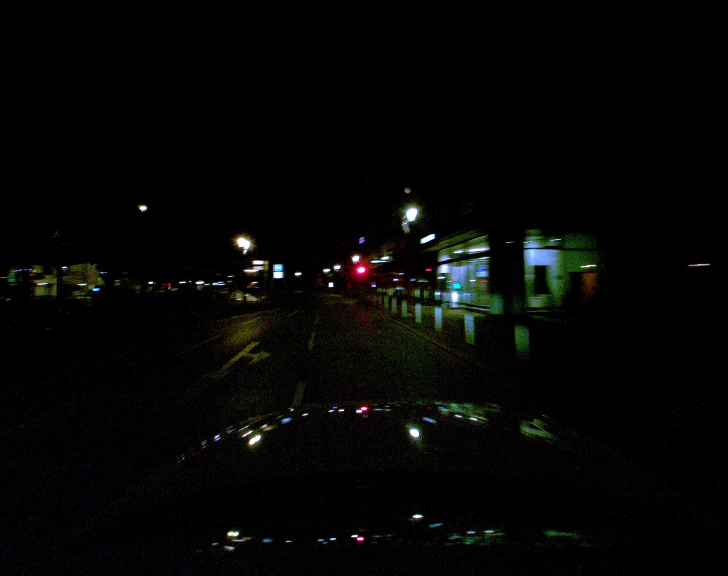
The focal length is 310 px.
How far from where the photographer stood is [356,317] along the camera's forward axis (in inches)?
579

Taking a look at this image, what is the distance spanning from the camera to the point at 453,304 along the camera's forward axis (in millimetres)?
17420

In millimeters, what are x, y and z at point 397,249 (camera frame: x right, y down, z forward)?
(2665, -2940, 24137)

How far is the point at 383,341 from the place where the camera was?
8.30 m

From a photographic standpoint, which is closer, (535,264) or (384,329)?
(384,329)

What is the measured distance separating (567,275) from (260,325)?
1279cm

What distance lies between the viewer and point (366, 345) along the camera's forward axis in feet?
25.5

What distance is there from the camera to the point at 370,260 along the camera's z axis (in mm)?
37584

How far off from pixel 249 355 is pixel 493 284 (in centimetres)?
1001

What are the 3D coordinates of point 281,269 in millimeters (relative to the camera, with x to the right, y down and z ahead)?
(-8796, -2014, 34462)

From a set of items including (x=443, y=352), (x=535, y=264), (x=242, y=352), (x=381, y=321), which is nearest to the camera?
(x=443, y=352)

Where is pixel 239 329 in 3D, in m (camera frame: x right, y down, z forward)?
(-4.54, 1.48, 12.03)

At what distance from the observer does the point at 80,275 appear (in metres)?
49.4

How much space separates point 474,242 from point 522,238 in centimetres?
386

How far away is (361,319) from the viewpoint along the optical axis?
1369 centimetres

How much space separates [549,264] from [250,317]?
47.2 ft

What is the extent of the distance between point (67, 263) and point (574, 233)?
19288mm

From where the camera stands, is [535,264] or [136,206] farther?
[136,206]

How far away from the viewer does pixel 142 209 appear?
15.1m

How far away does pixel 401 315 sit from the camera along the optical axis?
13753 millimetres

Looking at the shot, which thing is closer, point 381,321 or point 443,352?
point 443,352

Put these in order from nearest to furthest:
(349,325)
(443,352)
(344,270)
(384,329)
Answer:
(443,352)
(384,329)
(349,325)
(344,270)

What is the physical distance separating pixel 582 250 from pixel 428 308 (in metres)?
7.86
